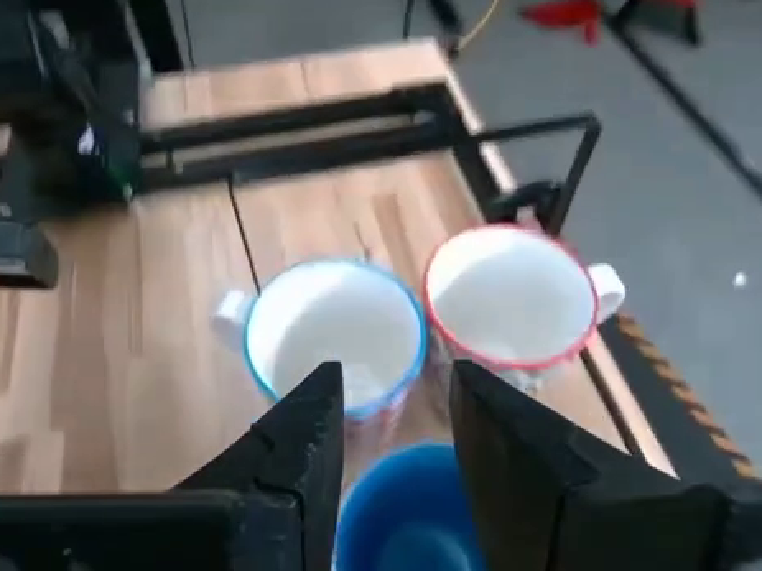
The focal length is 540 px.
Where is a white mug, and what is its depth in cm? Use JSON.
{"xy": [517, 301], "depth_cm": 26.3}
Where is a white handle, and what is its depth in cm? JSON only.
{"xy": [609, 285], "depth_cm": 27.3}
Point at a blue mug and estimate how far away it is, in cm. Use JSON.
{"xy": [404, 545], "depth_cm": 28.8}
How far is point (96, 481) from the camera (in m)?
0.359
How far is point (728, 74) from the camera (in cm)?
201.5
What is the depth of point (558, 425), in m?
0.076
